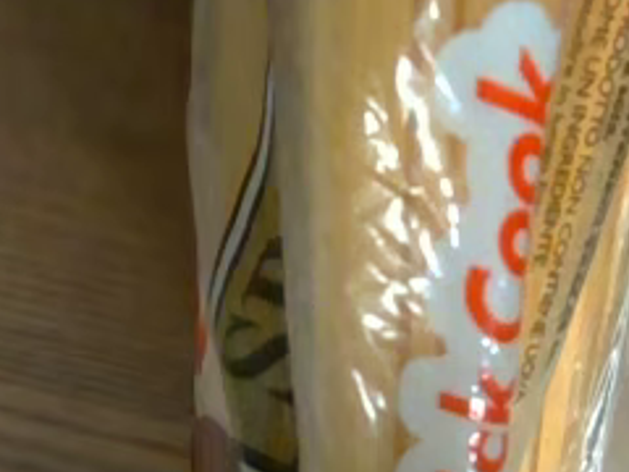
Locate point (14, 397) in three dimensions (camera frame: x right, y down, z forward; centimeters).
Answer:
(-5.5, 3.0, 16.0)

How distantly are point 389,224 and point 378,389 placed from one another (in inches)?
0.45

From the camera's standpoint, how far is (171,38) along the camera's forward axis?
0.526 ft

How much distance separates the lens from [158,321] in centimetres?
16.4

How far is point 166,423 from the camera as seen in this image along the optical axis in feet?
0.54

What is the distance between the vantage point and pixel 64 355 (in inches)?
6.33

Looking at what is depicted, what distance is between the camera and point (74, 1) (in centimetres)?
15.7

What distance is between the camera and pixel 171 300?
0.16 m

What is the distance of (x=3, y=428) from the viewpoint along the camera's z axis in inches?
6.29

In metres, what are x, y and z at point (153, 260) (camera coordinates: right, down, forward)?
(-0.030, 0.005, 0.163)

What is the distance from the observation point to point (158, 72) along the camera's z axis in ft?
0.53

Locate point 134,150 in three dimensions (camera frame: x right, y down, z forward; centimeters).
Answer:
(-3.2, -1.5, 16.1)

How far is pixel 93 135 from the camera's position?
15.9cm
